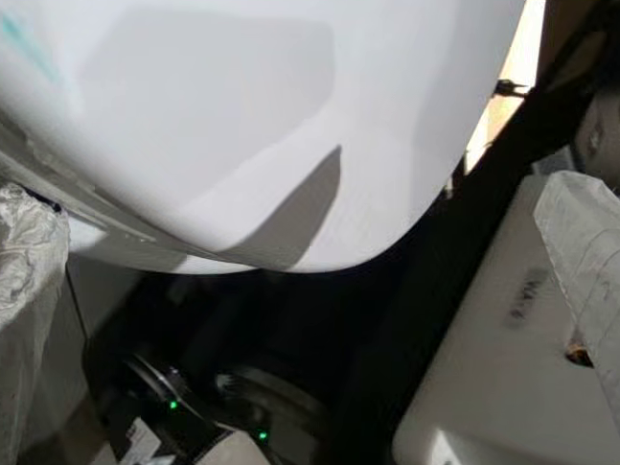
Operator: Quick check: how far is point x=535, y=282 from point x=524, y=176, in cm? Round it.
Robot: 8
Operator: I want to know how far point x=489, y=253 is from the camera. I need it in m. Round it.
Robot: 0.36
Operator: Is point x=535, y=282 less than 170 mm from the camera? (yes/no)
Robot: No.
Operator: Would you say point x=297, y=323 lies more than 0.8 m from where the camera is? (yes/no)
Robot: No.
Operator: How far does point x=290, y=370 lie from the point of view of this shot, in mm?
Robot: 373
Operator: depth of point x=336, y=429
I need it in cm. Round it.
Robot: 32
